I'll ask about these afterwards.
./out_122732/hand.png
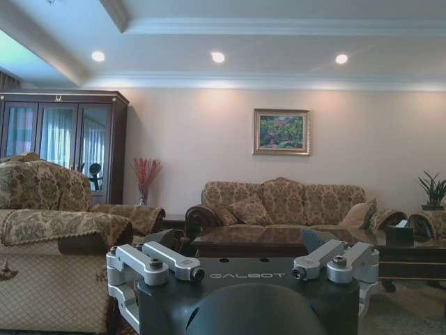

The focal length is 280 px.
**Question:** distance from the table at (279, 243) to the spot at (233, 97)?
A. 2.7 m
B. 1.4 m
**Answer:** A

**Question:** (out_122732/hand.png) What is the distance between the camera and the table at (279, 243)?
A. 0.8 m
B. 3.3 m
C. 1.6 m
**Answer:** C

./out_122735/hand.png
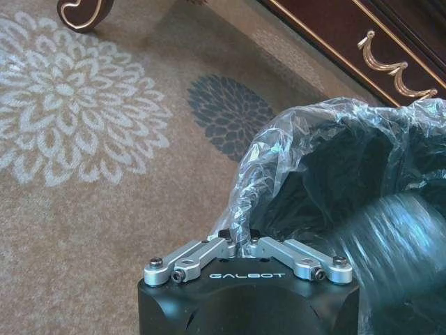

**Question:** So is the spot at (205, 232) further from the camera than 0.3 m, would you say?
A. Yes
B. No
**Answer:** A

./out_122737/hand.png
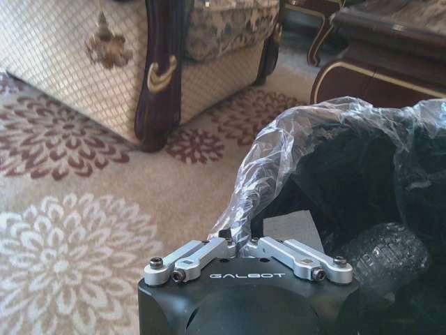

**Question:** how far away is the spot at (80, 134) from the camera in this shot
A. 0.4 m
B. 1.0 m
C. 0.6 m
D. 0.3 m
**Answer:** B

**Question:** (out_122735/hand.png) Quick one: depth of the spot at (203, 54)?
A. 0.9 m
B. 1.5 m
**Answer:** A

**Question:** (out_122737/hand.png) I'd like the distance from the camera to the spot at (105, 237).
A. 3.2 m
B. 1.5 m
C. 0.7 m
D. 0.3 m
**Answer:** C

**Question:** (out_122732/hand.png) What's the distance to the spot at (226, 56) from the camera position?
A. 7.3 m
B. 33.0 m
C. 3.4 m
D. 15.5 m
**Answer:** C

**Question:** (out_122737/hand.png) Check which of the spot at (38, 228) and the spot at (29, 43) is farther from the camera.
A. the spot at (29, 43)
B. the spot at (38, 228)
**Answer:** A

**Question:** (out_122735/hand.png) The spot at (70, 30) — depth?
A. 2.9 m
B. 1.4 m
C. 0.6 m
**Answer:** C

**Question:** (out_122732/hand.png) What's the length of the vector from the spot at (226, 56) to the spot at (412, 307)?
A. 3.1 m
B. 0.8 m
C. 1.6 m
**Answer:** A

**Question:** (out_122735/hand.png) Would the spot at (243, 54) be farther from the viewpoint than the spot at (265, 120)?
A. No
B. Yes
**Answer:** B

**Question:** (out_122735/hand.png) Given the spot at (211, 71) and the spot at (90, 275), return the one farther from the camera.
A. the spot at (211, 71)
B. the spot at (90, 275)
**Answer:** A

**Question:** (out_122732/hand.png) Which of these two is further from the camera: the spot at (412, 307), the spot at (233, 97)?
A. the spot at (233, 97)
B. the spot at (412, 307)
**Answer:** A

